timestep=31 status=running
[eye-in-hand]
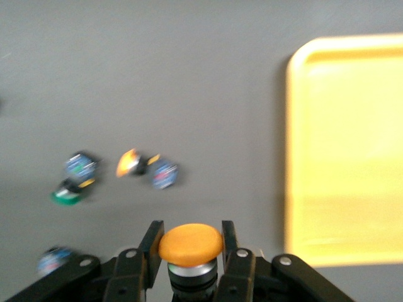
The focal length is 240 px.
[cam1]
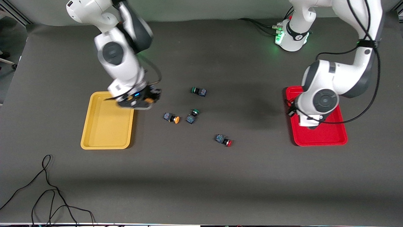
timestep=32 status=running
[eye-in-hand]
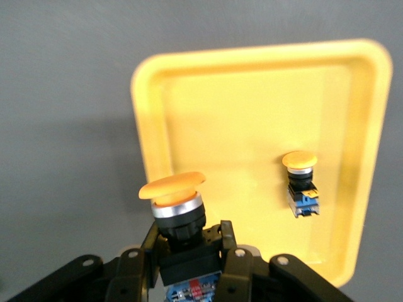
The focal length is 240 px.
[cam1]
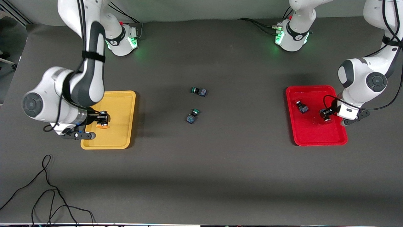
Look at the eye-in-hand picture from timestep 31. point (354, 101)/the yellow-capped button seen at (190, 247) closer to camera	The yellow-capped button seen at (190, 247).
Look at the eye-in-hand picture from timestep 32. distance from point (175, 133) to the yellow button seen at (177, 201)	0.174 metres.
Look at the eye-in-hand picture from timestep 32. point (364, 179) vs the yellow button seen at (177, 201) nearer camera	The yellow button seen at (177, 201).
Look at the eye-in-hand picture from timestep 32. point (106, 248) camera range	0.378 metres.
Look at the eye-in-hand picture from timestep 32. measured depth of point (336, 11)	0.251 metres.
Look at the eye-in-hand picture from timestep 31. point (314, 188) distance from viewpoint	0.384 metres.
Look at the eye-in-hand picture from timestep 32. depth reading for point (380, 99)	0.252 metres.
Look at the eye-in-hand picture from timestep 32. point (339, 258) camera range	0.342 metres.
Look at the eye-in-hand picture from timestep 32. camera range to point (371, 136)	0.268 metres.
